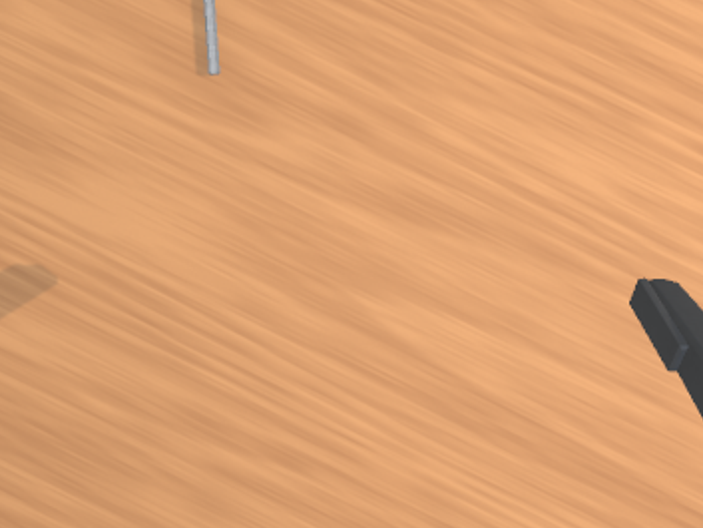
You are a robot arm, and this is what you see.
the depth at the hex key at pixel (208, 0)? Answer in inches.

6.8 in.

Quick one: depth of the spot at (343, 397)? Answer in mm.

186 mm.

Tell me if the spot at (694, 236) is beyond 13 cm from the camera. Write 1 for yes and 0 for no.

1

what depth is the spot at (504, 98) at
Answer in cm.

18.0 cm.

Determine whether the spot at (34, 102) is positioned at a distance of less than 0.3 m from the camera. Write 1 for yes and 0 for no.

1

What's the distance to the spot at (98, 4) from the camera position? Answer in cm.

17.3 cm.

